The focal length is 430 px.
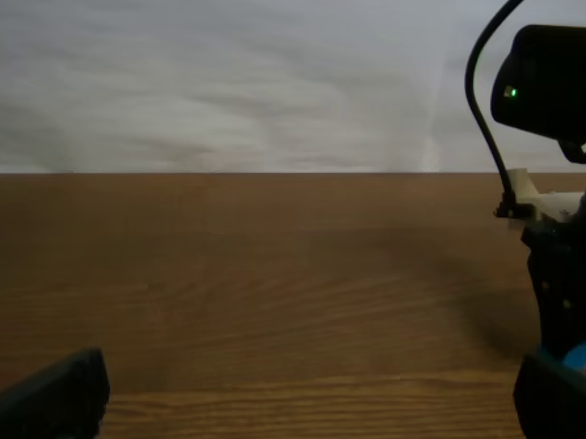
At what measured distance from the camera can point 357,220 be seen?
525 millimetres

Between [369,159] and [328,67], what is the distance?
0.15m

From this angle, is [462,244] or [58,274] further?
[462,244]

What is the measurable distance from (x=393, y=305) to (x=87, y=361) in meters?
0.33

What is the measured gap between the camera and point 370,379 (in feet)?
1.02

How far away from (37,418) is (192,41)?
549mm

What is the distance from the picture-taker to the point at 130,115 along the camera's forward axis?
1.940 feet

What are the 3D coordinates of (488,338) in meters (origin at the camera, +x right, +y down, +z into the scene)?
(0.165, 0.100, 0.351)

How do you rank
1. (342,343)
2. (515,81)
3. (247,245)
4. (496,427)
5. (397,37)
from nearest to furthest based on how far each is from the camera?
(515,81), (496,427), (342,343), (247,245), (397,37)

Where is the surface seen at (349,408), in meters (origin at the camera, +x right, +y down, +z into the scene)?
(0.039, 0.130, 0.290)

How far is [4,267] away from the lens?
42.3cm

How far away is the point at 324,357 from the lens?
0.33 metres

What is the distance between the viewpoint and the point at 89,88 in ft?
1.87

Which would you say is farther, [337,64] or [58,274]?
[337,64]

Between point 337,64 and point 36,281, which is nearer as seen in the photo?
point 36,281

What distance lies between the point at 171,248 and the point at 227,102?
0.777ft

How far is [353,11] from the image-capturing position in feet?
1.79

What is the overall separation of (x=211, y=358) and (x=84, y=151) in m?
0.42

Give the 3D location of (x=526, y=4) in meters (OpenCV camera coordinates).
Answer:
(0.312, -0.288, 0.555)

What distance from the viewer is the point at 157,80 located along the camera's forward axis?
572mm

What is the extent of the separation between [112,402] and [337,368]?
0.526ft

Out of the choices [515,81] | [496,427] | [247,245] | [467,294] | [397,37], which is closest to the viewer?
[515,81]

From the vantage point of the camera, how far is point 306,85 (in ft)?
1.93
